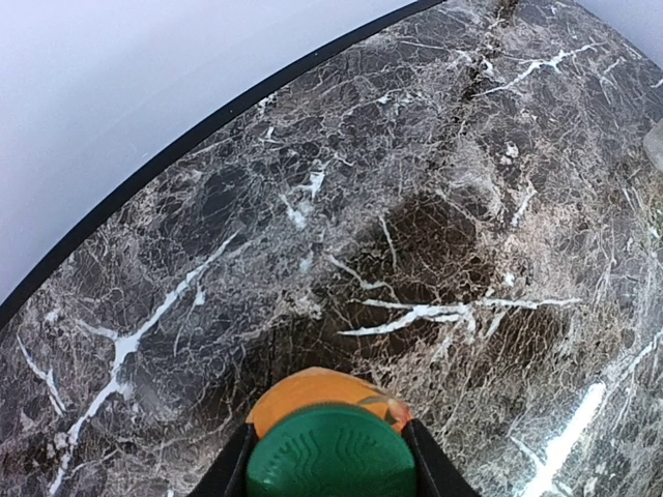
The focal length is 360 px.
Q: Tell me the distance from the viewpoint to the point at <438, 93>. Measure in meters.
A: 0.268
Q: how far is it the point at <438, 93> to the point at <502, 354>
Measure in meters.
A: 0.209
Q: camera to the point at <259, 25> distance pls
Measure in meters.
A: 0.241
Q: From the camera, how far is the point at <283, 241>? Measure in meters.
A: 0.216
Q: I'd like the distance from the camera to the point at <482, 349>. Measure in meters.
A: 0.192
